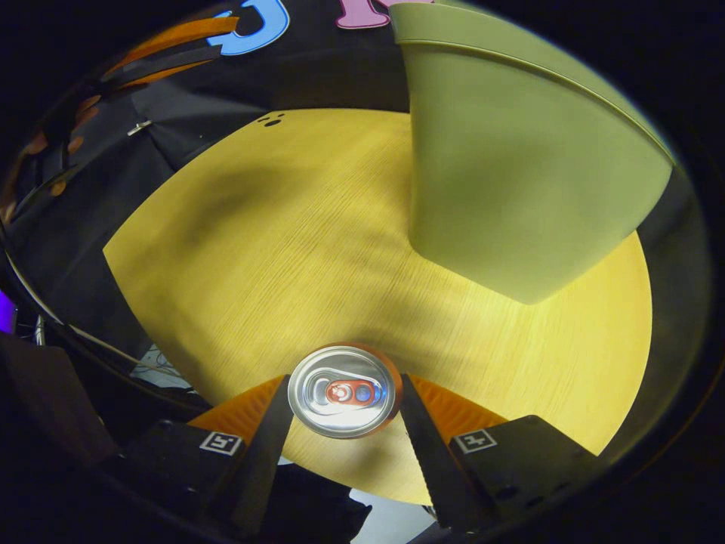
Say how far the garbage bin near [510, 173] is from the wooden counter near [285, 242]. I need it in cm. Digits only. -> 24.7
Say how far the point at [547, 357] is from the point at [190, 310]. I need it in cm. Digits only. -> 39.5
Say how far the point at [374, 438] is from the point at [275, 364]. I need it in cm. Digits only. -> 11.5
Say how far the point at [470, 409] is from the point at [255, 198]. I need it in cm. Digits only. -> 39.0
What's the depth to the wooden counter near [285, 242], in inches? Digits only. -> 11.0
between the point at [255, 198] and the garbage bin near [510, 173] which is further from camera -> point at [255, 198]
